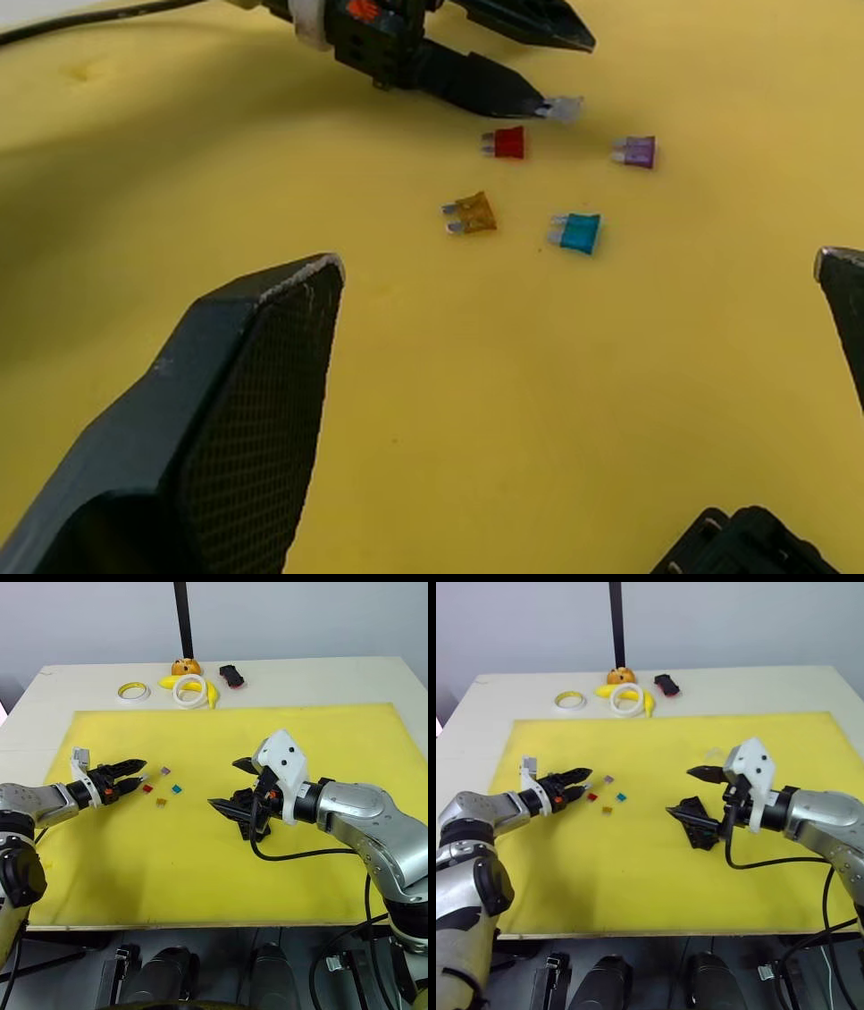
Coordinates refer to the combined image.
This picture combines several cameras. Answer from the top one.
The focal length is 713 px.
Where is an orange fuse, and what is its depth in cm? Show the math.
Pixel: (468, 212)
Opposite edges: (449, 218), (490, 210)
Span in the image = sqrt((490 - 449)**2 + (218 - 210)**2) = 42 px
True span ~ 1.7 cm
Depth = focal length * true span / span in the image = 713 * 1.7 / 42 = 28.9 cm
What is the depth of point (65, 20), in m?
0.365
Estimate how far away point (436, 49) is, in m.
0.336
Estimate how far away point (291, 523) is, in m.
0.081
